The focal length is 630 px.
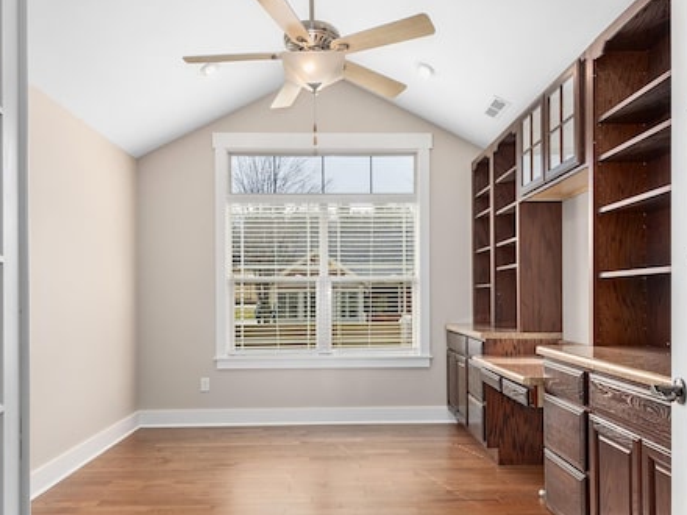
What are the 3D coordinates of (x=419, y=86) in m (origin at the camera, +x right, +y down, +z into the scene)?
(0.61, -1.36, 5.09)

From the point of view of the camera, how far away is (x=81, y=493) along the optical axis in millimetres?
3639

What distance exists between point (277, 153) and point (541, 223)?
2565 millimetres

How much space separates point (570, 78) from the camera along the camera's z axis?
336cm

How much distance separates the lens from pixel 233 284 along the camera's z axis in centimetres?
574

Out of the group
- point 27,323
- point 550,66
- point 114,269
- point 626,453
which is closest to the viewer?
point 27,323

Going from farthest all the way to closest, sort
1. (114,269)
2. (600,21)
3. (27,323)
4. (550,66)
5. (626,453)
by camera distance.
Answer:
1. (114,269)
2. (550,66)
3. (600,21)
4. (626,453)
5. (27,323)

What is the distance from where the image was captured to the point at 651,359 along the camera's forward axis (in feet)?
7.82

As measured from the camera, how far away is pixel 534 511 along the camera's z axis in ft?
10.4

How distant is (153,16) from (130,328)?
2.72 metres

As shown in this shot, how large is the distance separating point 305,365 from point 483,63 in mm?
2975

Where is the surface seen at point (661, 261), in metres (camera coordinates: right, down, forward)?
(1.53, 0.02, 2.97)

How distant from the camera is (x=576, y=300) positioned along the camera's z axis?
13.3ft

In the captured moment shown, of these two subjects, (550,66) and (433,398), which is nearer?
(550,66)

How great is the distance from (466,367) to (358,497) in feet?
5.44

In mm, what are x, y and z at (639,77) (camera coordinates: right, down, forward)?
(1453, -881, 3093)

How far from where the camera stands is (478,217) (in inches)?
217

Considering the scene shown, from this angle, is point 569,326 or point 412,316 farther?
point 412,316

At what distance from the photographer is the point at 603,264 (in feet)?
10.1

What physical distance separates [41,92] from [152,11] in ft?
2.78

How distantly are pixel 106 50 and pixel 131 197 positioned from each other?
1.93 meters

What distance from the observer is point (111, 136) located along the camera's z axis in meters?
4.95

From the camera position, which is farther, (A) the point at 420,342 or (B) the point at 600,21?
(A) the point at 420,342
